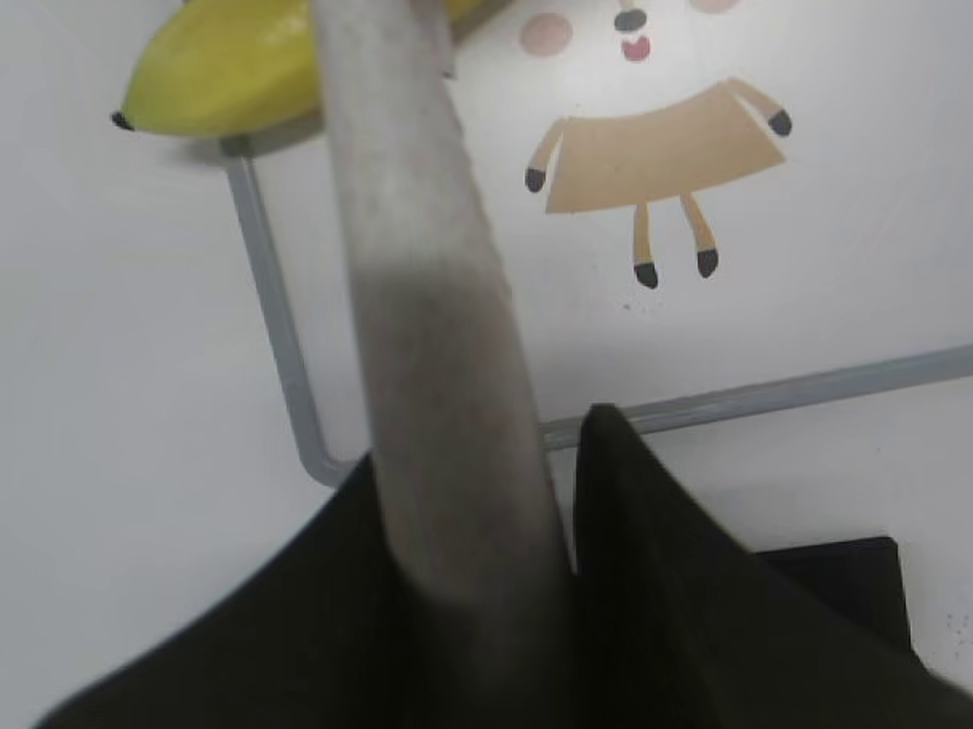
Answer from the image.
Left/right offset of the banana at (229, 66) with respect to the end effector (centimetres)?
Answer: Left by 6.1 centimetres.
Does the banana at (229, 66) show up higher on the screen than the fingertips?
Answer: Yes.
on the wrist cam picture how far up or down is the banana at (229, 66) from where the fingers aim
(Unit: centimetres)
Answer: Up by 5.1 centimetres.
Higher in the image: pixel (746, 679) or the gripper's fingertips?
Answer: The gripper's fingertips.
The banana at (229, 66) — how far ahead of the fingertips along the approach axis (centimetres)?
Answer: 8.9 centimetres.
